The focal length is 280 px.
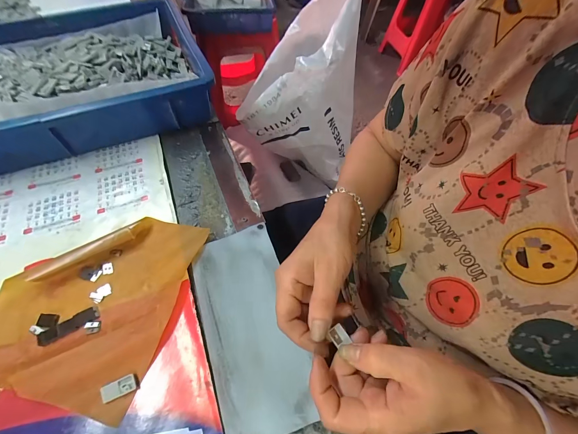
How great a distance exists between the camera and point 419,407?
0.19m

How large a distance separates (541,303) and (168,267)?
0.35 m

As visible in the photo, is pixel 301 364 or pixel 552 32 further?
pixel 301 364

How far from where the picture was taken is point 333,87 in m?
0.79

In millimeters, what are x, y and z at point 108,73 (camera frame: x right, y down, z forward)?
(-271, -216, 415)

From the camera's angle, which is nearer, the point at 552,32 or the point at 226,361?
the point at 552,32

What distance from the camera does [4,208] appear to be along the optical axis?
1.161 feet

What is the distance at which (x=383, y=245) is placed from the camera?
1.140 feet

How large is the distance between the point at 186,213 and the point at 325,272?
0.684ft

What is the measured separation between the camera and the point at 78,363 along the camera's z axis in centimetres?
25.2

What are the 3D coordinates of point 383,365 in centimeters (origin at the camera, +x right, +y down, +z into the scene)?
(6.9, 10.9, 20.2)

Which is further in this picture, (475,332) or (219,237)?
(219,237)

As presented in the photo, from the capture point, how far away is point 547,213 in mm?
206

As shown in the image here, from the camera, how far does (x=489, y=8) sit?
189 millimetres

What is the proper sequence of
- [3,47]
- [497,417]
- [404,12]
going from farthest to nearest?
1. [404,12]
2. [3,47]
3. [497,417]

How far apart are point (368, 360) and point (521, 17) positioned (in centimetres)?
25.4

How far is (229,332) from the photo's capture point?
0.886 feet

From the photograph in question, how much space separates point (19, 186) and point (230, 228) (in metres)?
0.30

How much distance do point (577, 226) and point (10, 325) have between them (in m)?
0.49

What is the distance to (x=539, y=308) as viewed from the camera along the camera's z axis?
21.6cm

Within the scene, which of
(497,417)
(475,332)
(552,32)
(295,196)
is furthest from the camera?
(295,196)

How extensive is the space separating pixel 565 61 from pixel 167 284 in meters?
0.37

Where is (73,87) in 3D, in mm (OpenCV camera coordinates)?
(-299, -179, 382)
